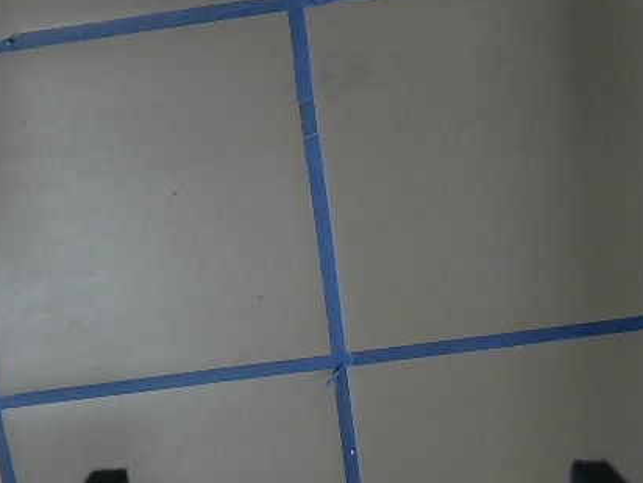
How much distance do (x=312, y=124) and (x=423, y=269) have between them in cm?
12.3

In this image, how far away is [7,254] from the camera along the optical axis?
1.582 ft

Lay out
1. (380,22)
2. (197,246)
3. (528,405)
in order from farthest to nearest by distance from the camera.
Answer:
(528,405) → (197,246) → (380,22)

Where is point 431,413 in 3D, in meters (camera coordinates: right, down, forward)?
(0.077, 0.120, 0.517)

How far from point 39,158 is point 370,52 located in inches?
8.89

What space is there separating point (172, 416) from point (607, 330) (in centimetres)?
30.7

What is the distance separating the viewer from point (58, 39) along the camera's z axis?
0.451m

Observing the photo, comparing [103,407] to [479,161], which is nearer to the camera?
[479,161]

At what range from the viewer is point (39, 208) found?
476 mm

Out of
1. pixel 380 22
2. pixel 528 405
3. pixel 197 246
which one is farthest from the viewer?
pixel 528 405

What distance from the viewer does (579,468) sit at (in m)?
0.145

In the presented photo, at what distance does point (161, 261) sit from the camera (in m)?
0.487

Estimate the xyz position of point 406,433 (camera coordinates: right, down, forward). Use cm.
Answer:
(6.0, 13.6, 52.0)

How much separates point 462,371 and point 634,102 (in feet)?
0.689

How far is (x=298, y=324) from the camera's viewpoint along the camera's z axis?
1.639ft

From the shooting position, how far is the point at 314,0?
0.451m

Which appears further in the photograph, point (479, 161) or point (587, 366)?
point (587, 366)

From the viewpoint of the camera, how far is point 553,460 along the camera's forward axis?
0.528 metres

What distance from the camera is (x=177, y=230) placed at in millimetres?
482

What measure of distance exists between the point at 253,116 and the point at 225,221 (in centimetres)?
7.2

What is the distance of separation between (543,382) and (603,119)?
183mm

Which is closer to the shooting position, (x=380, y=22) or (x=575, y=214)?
(x=380, y=22)

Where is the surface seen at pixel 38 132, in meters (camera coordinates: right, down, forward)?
(-0.184, -0.071, 0.464)
